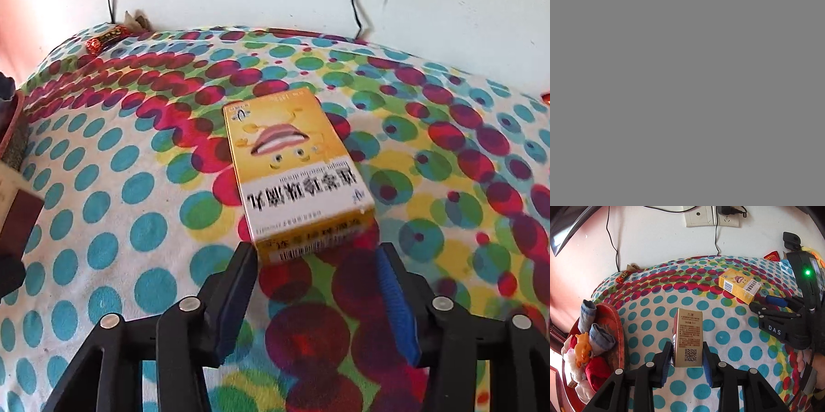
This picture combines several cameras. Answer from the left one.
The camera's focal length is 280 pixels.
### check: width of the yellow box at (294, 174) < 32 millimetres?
no

